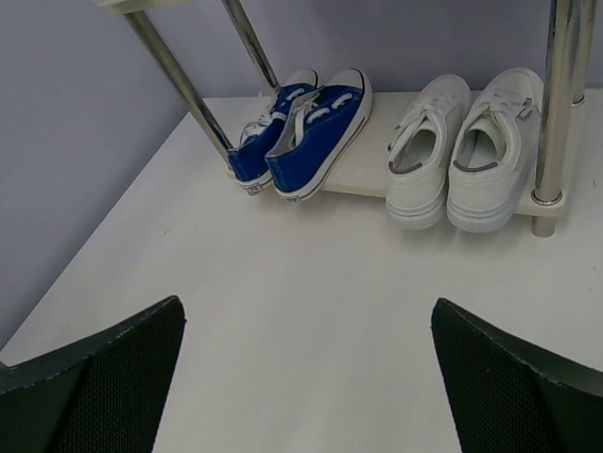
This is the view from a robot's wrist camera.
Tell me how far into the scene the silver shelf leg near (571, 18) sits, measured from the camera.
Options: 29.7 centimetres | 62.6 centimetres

29.7 centimetres

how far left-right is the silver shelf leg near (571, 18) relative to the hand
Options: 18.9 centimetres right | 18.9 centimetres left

18.9 centimetres right

